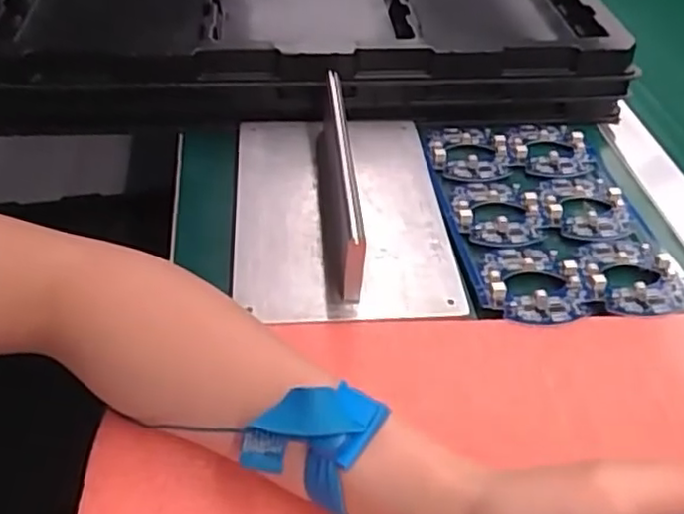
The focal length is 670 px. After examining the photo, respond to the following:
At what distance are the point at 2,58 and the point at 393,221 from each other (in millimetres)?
299

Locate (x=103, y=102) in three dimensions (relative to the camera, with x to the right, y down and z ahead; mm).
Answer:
(-179, -116, 495)

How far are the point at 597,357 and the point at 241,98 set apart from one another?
31.0 centimetres

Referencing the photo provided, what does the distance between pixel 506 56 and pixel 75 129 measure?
1.114 feet

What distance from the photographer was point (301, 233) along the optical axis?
43.8cm

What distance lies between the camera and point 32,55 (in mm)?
467

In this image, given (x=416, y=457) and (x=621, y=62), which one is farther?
(x=621, y=62)

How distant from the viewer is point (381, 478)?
0.864 ft

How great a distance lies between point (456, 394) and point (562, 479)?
132mm

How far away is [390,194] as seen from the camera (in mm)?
468

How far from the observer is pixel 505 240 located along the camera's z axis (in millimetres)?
448

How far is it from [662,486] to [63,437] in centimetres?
64.1

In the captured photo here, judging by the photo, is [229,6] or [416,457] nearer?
[416,457]

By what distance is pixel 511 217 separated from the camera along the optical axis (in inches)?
18.31

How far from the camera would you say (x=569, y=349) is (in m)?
0.38

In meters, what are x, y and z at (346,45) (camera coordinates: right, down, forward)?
(0.004, -0.164, 0.504)

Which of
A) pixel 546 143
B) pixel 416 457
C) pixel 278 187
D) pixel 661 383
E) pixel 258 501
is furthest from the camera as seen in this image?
pixel 546 143

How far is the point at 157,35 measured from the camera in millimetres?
577

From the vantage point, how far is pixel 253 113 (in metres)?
0.52

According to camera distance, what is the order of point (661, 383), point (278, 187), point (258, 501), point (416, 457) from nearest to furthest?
1. point (416, 457)
2. point (258, 501)
3. point (661, 383)
4. point (278, 187)

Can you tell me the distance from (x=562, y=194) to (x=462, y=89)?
0.12 meters

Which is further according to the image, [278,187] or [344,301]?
[278,187]

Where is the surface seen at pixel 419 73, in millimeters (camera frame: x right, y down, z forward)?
(61, -144, 512)
